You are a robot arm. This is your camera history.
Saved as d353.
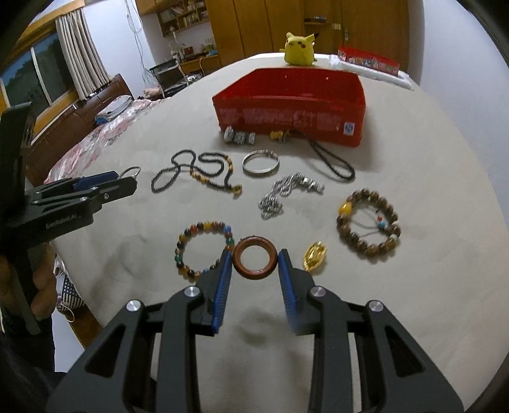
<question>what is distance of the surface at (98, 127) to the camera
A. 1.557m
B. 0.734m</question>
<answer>A.</answer>
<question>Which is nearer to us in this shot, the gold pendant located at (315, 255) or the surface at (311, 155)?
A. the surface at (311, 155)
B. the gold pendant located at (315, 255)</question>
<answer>B.</answer>
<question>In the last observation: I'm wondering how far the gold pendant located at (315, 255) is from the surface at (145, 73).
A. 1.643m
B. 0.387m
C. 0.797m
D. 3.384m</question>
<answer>D.</answer>
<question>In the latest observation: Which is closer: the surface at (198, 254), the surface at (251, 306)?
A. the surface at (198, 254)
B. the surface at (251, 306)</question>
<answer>B.</answer>
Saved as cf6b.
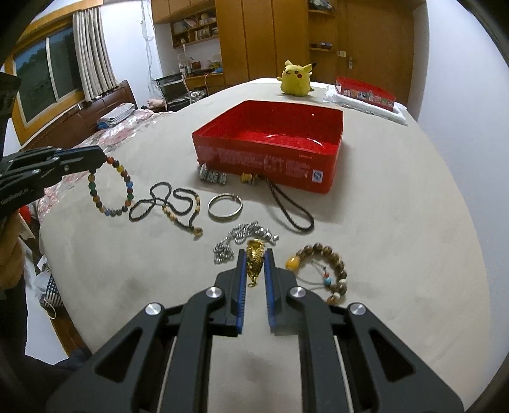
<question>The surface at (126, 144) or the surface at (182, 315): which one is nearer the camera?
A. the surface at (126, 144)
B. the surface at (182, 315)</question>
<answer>B.</answer>
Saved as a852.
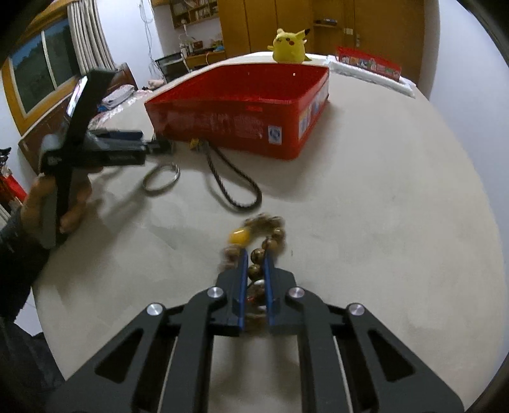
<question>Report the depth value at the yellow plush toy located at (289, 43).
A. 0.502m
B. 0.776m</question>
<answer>A.</answer>
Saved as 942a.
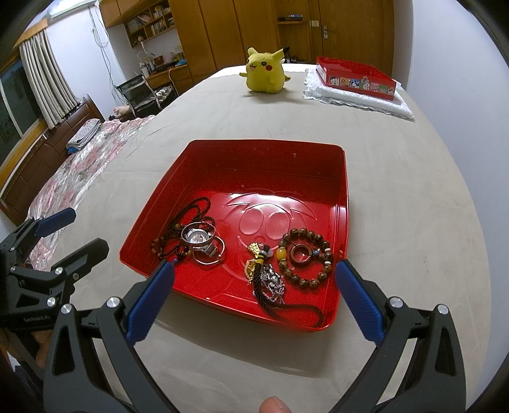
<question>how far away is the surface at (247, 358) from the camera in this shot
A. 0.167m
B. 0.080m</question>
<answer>A.</answer>
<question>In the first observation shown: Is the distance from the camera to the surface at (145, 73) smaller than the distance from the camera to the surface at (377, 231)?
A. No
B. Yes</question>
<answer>A.</answer>
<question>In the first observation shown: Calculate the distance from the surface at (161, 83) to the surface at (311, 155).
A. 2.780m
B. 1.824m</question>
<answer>A.</answer>
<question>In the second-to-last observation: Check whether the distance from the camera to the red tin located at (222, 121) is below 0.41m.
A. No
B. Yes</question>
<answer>B.</answer>
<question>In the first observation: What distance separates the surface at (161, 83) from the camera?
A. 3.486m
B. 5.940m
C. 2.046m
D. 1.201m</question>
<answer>C.</answer>
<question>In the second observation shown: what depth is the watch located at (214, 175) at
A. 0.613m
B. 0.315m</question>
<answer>B.</answer>
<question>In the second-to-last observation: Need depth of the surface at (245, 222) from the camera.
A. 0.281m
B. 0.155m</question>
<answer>B.</answer>
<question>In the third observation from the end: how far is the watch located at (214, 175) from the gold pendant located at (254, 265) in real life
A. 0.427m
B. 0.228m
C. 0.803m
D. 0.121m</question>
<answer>B.</answer>
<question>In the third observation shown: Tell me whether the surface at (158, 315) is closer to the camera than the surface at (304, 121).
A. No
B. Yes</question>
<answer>B.</answer>
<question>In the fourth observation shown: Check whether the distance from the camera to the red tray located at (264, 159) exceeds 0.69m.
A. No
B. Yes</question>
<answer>A.</answer>
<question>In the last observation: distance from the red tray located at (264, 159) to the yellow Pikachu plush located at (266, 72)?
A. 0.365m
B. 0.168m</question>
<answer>A.</answer>
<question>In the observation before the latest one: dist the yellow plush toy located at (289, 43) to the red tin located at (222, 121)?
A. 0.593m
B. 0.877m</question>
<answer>A.</answer>
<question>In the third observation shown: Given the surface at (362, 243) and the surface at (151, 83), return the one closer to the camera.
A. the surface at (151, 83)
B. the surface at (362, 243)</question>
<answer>B.</answer>
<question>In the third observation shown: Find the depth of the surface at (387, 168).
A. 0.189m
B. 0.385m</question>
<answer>A.</answer>
